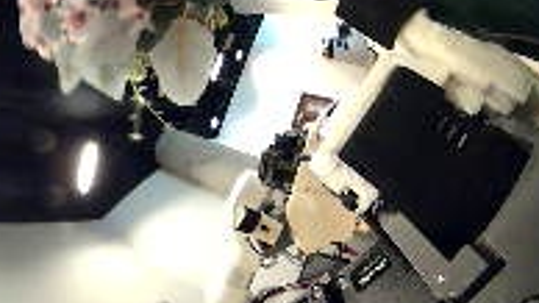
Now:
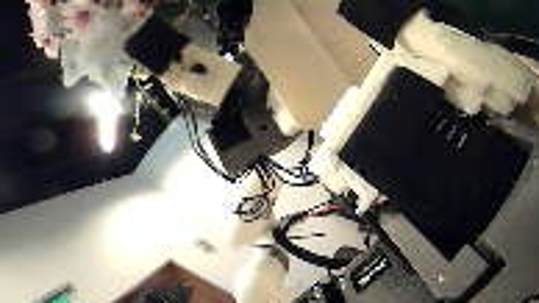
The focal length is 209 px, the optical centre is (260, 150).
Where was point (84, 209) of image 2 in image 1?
[51, 245]
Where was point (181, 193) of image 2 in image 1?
[149, 251]
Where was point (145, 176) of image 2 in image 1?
[115, 226]
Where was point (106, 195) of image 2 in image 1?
[75, 237]
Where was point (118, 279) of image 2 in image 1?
out of view
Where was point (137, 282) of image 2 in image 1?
out of view
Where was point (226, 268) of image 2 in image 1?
out of view
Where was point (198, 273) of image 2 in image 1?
out of view
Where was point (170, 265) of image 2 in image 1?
out of view
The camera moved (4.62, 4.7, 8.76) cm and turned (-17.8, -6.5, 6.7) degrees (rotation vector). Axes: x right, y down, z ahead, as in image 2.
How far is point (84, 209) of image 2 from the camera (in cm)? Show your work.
Match in image 1: (51, 245)
Lens distortion: too large to triangulate
Depth by eye ≈ 182.9 cm
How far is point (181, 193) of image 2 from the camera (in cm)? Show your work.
Match in image 1: (149, 251)
Lens distortion: too large to triangulate
Depth by eye ≈ 241.3 cm
